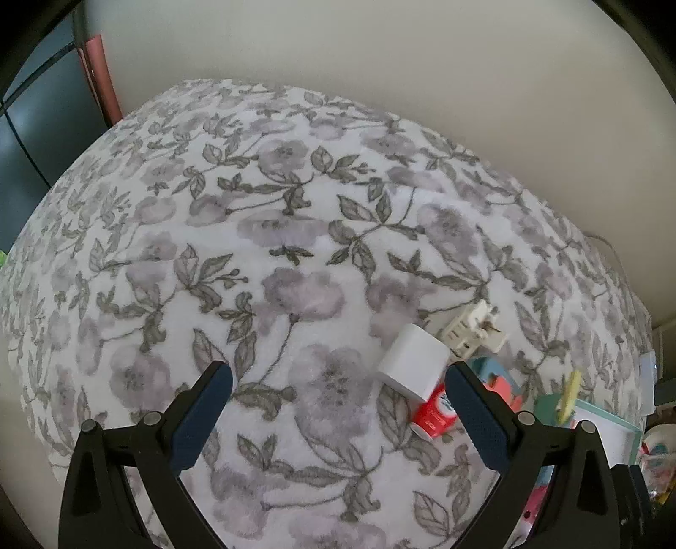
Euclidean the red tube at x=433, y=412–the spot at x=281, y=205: 224 mm
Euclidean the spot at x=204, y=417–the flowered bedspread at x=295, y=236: 169 mm
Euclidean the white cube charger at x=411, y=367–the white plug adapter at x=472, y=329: 50 mm
